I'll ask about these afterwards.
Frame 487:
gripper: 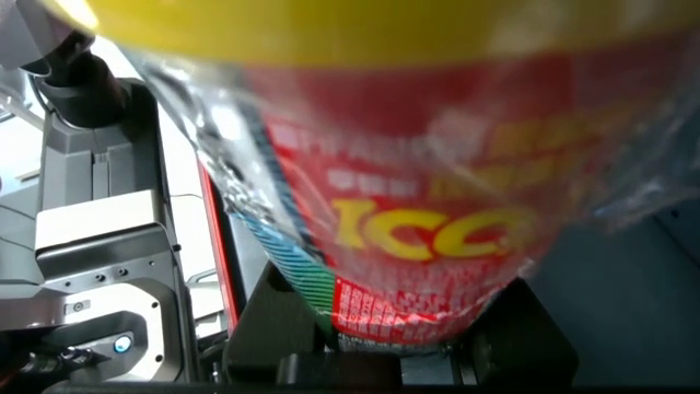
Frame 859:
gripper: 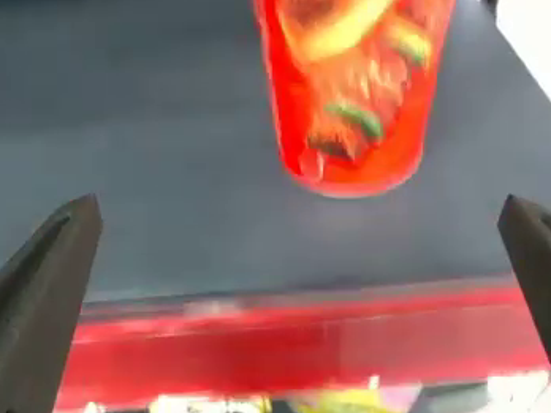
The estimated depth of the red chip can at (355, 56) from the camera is 0.18 metres.
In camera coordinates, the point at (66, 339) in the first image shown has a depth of 0.38 metres.
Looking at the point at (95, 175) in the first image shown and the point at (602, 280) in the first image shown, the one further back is the point at (95, 175) in the first image shown.
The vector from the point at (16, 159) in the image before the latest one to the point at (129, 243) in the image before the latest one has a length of 1.49 metres.
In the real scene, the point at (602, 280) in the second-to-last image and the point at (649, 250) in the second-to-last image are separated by 0.04 metres, point to point.
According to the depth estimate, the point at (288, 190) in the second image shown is 0.24 metres from the camera.
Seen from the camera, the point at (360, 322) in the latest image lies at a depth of 0.20 metres.
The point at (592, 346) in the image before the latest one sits 0.22 metres from the camera.
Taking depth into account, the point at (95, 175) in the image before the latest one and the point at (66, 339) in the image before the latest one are 0.20 metres apart.
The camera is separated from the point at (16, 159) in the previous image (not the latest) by 1.45 metres.
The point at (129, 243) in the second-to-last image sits 0.44 metres from the camera.
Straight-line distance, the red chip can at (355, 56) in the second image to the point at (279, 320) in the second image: 0.10 metres.
